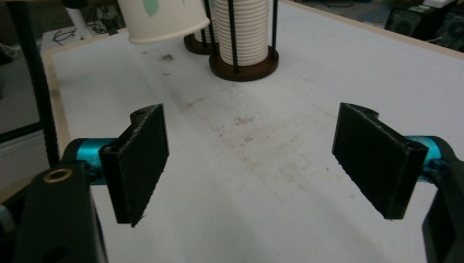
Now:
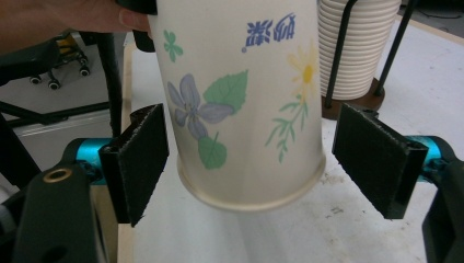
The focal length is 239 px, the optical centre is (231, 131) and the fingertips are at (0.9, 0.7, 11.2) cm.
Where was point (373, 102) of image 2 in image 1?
[270, 63]
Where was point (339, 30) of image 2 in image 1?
[228, 7]
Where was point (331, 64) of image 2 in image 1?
[229, 36]
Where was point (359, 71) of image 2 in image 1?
[254, 39]
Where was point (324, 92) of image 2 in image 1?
[232, 61]
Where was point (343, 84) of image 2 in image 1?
[243, 52]
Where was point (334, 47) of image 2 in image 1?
[228, 22]
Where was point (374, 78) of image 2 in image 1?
[268, 45]
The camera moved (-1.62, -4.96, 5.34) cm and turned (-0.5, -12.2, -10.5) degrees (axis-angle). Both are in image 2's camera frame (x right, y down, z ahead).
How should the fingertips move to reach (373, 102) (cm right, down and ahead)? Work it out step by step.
Match in image 1: (270, 63)
Lens distortion: small
With the camera's turn undone = (270, 63) rotated by (0.5, 12.2, 10.5) degrees = (338, 70)
Parallax in x = 338 - 373 = -35 px
Pixels from centre = 338 - 231 = 107 px
Depth = (focal length * move right - pixels from centre * move ahead) / parallax = (239 * (-1.62) - 107 * 5.34) / (-35) = (-387.18 - 571.38) / (-35) = -958.56 / (-35) = 27.4 cm
Right of the camera = (x - centre x) * depth / focal length = (373 - 231) * 27.4 / 239 = 16.3 cm
Down from the camera = (y - centre y) * depth / focal length = (102 - 131) * 27.4 / 239 = -3.3 cm
From the fingertips = (right, down, depth) - fingertips = (16.3, -3.3, 27.4) - (0.9, 0.7, 11.2) = (15.4, -4.0, 16.2) cm
Between the fingers? no
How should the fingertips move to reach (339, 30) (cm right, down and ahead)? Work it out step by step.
Match in image 1: (228, 7)
Lens distortion: small
With the camera's turn undone = (228, 7) rotated by (0.5, 12.2, 10.5) degrees = (303, 7)
Parallax in x = 303 - 339 = -36 px
Pixels from centre = 303 - 231 = 72 px
Depth = (focal length * move right - pixels from centre * move ahead) / parallax = (239 * (-1.62) - 72 * 5.34) / (-36) = (-387.18 - 384.48) / (-36) = -771.66 / (-36) = 21.4 cm
Right of the camera = (x - centre x) * depth / focal length = (339 - 231) * 21.4 / 239 = 9.7 cm
Down from the camera = (y - centre y) * depth / focal length = (30 - 131) * 21.4 / 239 = -9.0 cm
From the fingertips = (right, down, depth) - fingertips = (9.7, -9.0, 21.4) - (0.9, 0.7, 11.2) = (8.8, -9.7, 10.2) cm
Between the fingers? no
